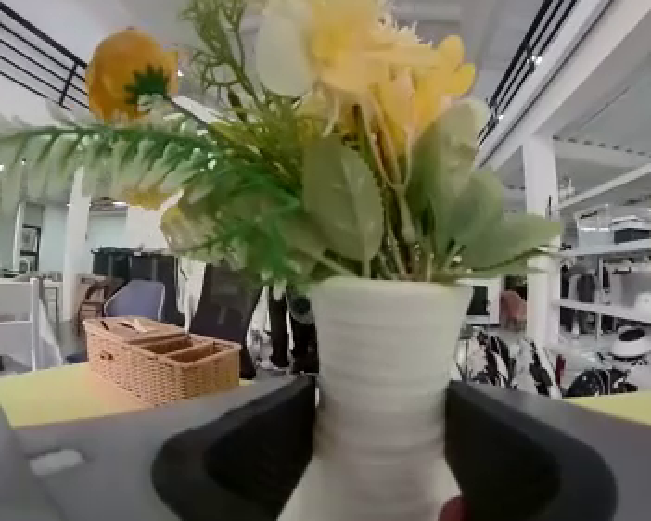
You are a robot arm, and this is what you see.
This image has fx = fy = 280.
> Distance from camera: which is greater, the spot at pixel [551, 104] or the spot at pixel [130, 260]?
The spot at pixel [130, 260] is the more distant one.
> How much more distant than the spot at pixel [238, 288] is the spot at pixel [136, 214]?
That's about 8.9 ft.
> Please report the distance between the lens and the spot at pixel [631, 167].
Maybe 7.4 ft.
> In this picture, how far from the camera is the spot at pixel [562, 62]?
Roughly 4.6 ft.
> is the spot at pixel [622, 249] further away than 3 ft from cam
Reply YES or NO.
YES
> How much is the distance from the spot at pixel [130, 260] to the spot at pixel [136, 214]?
Roughly 3.7 ft in a straight line.
